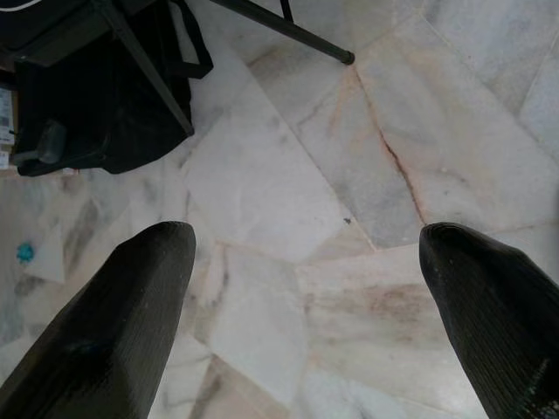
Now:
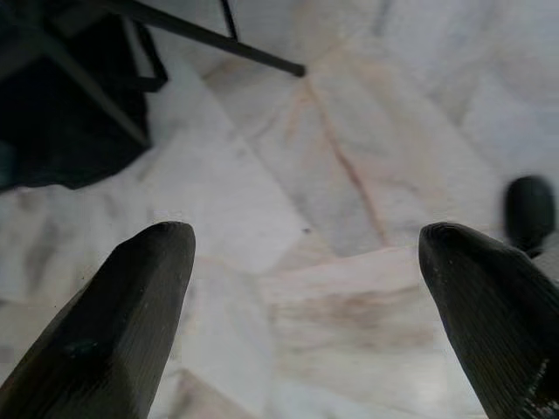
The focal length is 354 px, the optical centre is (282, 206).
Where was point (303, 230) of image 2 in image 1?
[343, 220]
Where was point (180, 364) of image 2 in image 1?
[209, 349]
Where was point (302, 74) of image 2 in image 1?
[350, 61]
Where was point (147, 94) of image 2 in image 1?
[191, 81]
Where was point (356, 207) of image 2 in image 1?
[401, 197]
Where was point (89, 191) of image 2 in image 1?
[129, 175]
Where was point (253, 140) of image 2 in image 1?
[296, 127]
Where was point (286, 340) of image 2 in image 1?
[320, 330]
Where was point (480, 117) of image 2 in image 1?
[540, 107]
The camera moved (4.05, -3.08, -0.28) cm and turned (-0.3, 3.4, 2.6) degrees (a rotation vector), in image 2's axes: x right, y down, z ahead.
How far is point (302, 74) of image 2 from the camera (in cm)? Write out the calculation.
Same point in image 1: (350, 61)
Lens distortion: small
With the camera's turn undone = (350, 61) rotated by (0.3, -3.4, -2.6) degrees = (322, 58)
Parallax in x = 322 - 302 = 20 px
Pixels from centre = 322 - 282 = 40 px
Depth = (focal length × move right - pixels from centre × move ahead) / parallax = (354 × 4.05 - 40 × (-0.28)) / 20 = (1433.7 - (-11.2)) / 20 = 1444.9 / 20 = 72.2 cm
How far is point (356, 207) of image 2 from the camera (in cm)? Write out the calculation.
Same point in image 1: (401, 197)
Lens distortion: small
With the camera's turn undone = (401, 197) rotated by (0.3, -3.4, -2.6) degrees = (378, 190)
Parallax in x = 378 - 356 = 22 px
Pixels from centre = 378 - 282 = 96 px
Depth = (focal length × move right - pixels from centre × move ahead) / parallax = (354 × 4.05 - 96 × (-0.28)) / 22 = (1433.7 - (-26.88)) / 22 = 1460.58 / 22 = 66.4 cm
